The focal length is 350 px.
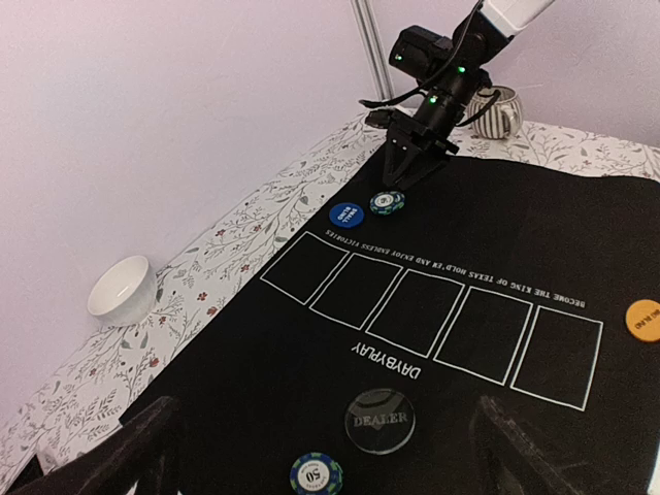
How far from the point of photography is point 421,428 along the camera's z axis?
0.258m

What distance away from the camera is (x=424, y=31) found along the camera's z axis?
0.395 meters

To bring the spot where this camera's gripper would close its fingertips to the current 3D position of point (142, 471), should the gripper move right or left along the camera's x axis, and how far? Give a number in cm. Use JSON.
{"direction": "left", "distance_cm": 4.9}

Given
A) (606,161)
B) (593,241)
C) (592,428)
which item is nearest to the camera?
(592,428)

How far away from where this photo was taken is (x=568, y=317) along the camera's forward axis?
281 millimetres

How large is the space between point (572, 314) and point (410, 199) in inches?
10.82

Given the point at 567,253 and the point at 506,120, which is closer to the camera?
the point at 567,253

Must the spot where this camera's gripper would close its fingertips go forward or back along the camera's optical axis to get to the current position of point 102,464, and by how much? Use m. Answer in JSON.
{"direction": "back", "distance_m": 0.039}

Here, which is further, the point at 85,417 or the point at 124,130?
the point at 124,130

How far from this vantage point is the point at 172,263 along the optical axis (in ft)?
1.849

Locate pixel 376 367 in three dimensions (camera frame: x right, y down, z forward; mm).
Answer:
(47, 118, 316)

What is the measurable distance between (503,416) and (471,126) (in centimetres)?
63.5

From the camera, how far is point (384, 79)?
80.0 centimetres

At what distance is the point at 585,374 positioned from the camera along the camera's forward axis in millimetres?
234

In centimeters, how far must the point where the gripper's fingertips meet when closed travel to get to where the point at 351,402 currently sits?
22.3

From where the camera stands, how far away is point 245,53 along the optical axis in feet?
1.820

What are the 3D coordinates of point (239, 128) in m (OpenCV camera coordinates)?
(-0.157, -0.205, 0.596)

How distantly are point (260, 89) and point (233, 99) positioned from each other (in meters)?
0.060

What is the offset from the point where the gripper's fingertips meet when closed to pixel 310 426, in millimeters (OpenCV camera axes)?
(-15, 114, 194)

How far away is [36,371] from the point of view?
1.366 ft

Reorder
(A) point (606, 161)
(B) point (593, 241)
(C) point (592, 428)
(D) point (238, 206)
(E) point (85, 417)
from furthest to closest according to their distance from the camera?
1. (D) point (238, 206)
2. (A) point (606, 161)
3. (E) point (85, 417)
4. (B) point (593, 241)
5. (C) point (592, 428)

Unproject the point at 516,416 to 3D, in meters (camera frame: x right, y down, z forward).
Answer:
(0.155, 0.142, 0.236)

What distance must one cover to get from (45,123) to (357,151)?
538mm

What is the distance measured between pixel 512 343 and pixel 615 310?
11.8 cm

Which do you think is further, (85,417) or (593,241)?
(85,417)

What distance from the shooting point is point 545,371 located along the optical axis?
254 millimetres

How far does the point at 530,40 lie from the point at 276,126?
52.3 cm
